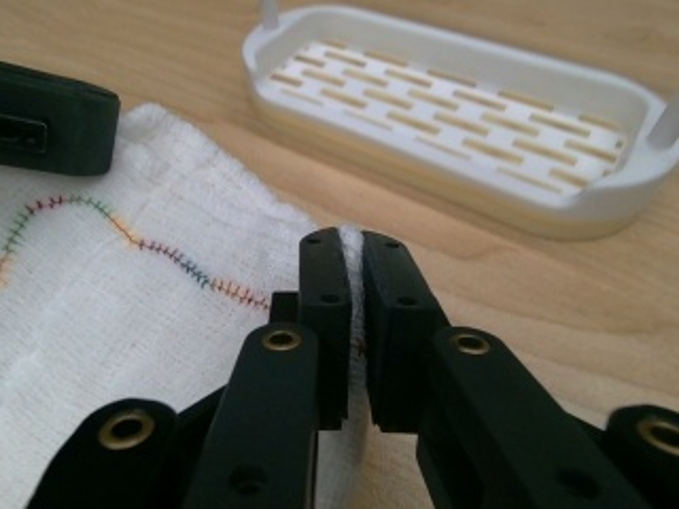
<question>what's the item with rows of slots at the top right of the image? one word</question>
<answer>Tray</answer>
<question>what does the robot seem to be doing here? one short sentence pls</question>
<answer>The gripper is pinching the edge of a white cloth, probably to move or fold it.</answer>
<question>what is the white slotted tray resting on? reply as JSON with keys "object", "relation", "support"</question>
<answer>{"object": "white slotted tray", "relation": "on", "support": "wooden table"}</answer>
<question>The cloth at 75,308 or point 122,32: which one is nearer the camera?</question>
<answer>The cloth at 75,308.</answer>
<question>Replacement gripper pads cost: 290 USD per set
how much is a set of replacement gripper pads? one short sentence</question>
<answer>A set of replacement gripper pads costs 290 USD.</answer>
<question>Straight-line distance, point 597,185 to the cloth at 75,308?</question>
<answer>~151mm.</answer>
